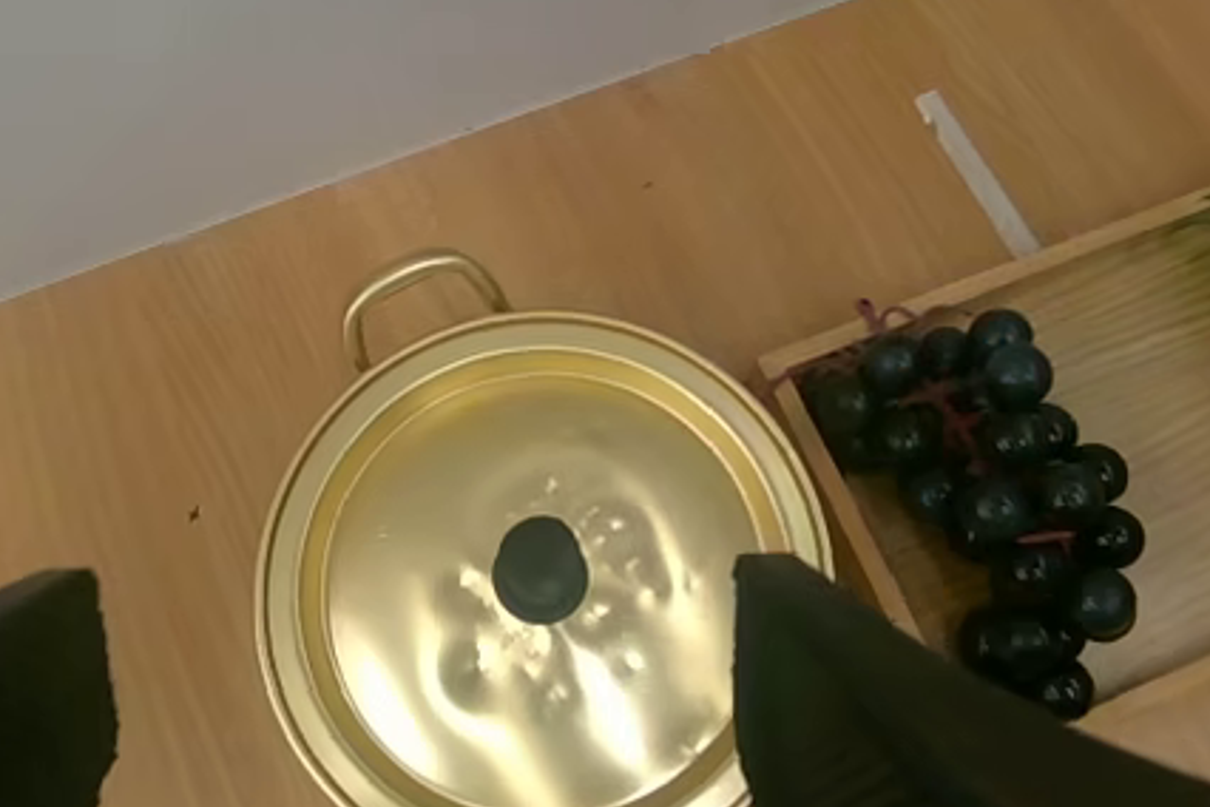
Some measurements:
How wide is the black knob where the fingers would close on it, in mm?
Approximately 27 millimeters.

how far away is the black knob from the camera in this shot
Report lengths in mm.
About 311 millimeters from the camera.

